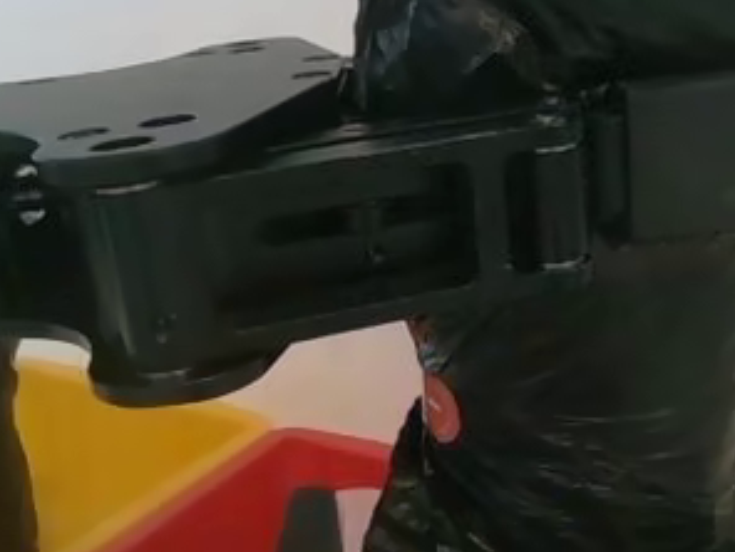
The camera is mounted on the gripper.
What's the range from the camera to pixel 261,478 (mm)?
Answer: approximately 444mm
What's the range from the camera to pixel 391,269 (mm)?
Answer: approximately 107mm
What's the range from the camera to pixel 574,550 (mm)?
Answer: approximately 137mm
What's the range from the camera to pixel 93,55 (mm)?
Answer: approximately 558mm
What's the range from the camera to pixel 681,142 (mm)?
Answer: approximately 104mm
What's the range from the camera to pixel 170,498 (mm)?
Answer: approximately 404mm
